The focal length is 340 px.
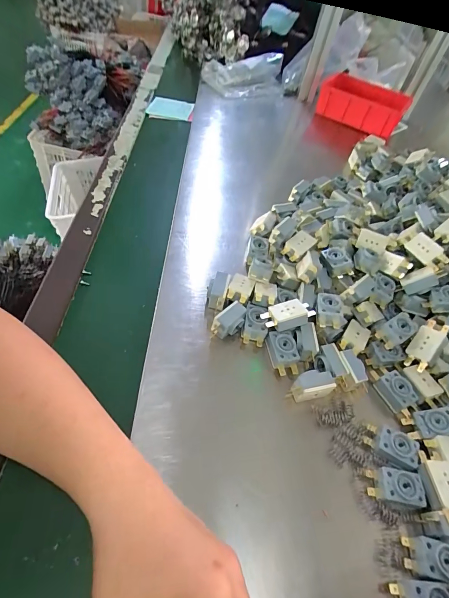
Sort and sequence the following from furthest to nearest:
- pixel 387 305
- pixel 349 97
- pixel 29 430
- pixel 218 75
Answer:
pixel 218 75 > pixel 349 97 > pixel 387 305 > pixel 29 430

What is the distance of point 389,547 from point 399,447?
82 mm

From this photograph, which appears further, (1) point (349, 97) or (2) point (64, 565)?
(1) point (349, 97)

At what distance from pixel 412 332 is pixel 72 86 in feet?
4.72

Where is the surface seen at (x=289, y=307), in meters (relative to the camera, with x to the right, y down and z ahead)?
(0.073, 0.010, 0.377)

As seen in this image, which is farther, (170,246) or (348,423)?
(170,246)

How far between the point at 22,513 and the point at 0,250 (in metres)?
0.81

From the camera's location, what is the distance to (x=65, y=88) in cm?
129.5

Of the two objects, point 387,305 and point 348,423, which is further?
point 387,305

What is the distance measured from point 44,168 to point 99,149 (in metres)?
0.33

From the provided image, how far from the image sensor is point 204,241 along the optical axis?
768 mm

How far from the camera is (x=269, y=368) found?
37.0 centimetres

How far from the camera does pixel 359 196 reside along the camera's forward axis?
58.5 cm

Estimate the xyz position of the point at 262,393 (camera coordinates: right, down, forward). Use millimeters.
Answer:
(39, 97, 348)

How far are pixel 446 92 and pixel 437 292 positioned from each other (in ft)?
6.32

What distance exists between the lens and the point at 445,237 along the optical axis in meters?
0.44

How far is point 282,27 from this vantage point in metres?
1.07

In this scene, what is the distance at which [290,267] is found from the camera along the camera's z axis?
17.40 inches

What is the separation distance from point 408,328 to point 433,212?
195 millimetres

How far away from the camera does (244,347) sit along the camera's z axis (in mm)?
384

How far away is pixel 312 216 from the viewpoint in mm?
509

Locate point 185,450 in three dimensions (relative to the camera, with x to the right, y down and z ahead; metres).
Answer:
(-0.034, 0.133, 0.297)

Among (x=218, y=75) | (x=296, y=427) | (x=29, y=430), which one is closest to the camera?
(x=29, y=430)
